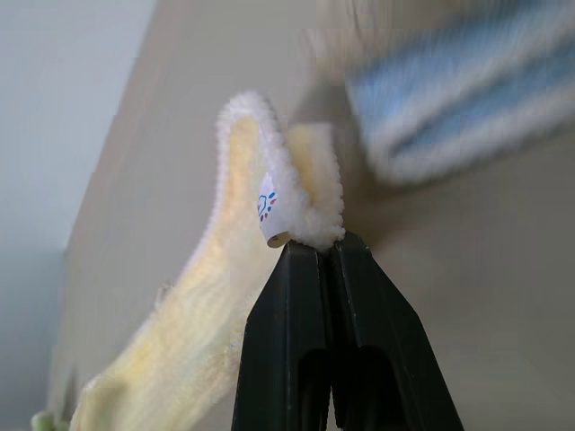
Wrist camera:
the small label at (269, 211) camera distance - 9 cm.
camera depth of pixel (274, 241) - 10 cm.
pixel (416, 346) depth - 6 cm.
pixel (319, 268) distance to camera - 8 cm.
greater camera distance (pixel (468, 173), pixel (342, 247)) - Pixel (468, 173).
